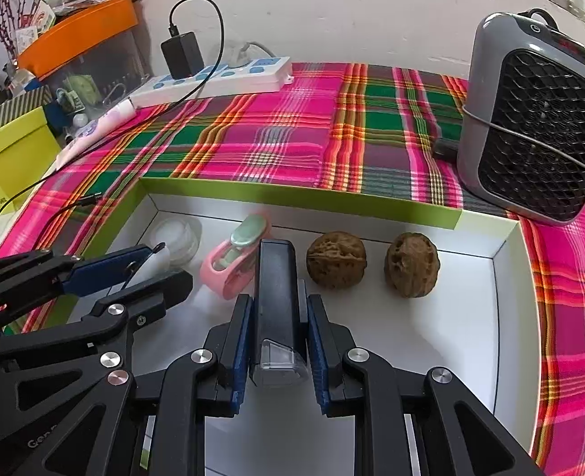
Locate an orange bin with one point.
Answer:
(80, 32)

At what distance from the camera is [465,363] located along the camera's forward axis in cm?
10.7

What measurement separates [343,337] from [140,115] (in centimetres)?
41.1

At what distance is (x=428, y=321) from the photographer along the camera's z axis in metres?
0.123

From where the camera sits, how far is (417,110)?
0.821ft

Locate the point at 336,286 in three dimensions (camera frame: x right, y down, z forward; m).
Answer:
(0.021, 0.023, 0.132)

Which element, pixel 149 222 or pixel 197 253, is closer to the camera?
pixel 197 253

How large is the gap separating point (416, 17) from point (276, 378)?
0.498 meters

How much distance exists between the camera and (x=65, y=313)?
0.120 metres

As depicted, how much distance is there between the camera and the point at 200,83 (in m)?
0.307

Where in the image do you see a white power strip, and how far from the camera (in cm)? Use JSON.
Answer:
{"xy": [215, 82], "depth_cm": 30.6}

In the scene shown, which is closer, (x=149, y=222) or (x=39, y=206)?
(x=149, y=222)

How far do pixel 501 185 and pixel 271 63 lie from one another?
306mm

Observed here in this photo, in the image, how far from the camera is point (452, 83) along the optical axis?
29.7cm

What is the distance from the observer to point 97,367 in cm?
6.6

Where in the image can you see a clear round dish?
(178,235)

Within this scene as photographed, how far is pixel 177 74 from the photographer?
327 millimetres

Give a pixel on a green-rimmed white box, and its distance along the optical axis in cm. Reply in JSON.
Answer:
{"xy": [300, 197], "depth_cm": 14.5}

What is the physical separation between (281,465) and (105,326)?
0.307 ft

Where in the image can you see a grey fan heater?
(542,120)

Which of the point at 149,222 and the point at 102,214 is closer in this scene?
the point at 149,222

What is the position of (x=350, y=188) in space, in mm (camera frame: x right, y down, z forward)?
(40, -34, 187)
